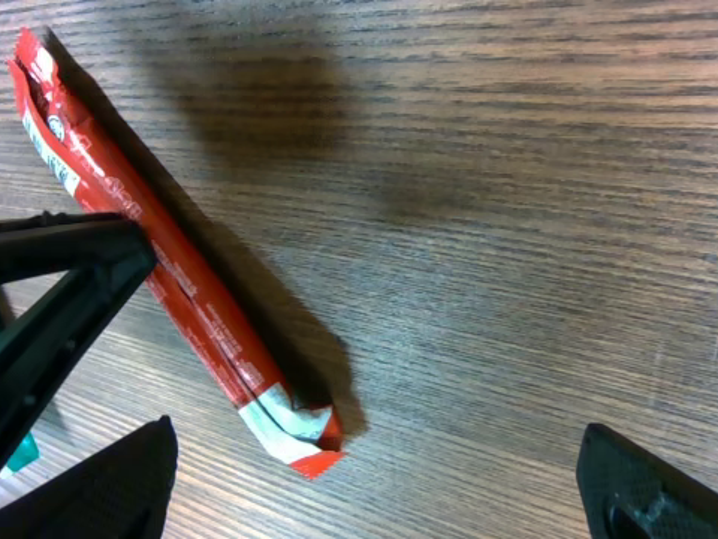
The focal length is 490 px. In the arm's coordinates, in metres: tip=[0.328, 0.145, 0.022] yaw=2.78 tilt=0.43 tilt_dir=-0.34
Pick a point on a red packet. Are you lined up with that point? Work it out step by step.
Red packet: pixel (296, 433)
Going straight down, the gripper lands at: (433, 352)
Offset right in the picture ≈ -0.033 m
Offset up in the picture ≈ -0.026 m
Picture right, in the arm's axes = (cos(yaw), sin(yaw)) = (cos(2.78), sin(2.78)) = (-0.935, 0.354)
Picture up, in the arm's axes = (-sin(yaw), cos(yaw)) = (-0.354, -0.935)
Move = offset right × picture right + offset up × picture up = -0.033 × (-0.935, 0.354) + (-0.026) × (-0.354, -0.935) = (0.040, 0.013) m
Target = tip + move = (0.328, 0.145) + (0.040, 0.013) = (0.368, 0.158) m
Distance to move = √(0.040² + 0.013²) = 0.042 m
Lined up (within 0.02 m)? 0.042 ≥ 0.02, so no
